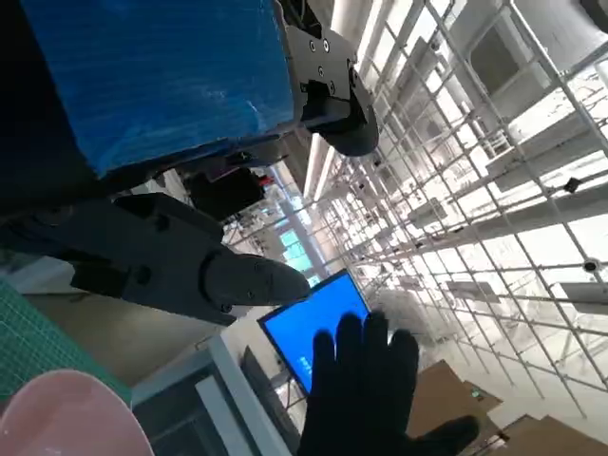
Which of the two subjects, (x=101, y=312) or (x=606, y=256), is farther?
(x=606, y=256)

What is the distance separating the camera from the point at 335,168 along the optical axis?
5.570m

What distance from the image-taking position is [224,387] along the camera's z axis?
1.064 m

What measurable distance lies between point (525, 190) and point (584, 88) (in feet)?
3.371

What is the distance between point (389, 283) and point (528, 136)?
133.04 inches

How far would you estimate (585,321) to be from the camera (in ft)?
10.904

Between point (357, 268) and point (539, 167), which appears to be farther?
point (357, 268)

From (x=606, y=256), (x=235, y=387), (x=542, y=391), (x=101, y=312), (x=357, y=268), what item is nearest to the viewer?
(x=235, y=387)

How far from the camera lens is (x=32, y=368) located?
0.408m

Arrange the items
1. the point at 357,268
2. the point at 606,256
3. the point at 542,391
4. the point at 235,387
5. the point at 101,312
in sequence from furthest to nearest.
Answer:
1. the point at 357,268
2. the point at 542,391
3. the point at 606,256
4. the point at 101,312
5. the point at 235,387

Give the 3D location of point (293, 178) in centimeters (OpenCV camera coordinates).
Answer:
(-13.6, -74.0, 528.7)

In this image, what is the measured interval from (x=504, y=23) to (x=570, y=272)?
7.056 ft

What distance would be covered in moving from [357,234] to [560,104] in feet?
11.362

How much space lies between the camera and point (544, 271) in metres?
3.518

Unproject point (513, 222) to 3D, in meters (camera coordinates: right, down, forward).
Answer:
(2.004, -0.073, 3.520)

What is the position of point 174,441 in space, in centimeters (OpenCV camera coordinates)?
(-39.4, 64.8, 113.4)

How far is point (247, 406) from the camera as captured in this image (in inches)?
40.85

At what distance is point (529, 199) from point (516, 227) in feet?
1.381

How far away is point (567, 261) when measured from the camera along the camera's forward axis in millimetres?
3201

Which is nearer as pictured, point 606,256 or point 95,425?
point 95,425

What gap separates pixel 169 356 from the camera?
2144mm

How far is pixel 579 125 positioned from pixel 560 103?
0.668ft

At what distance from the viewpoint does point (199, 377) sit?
3.708ft
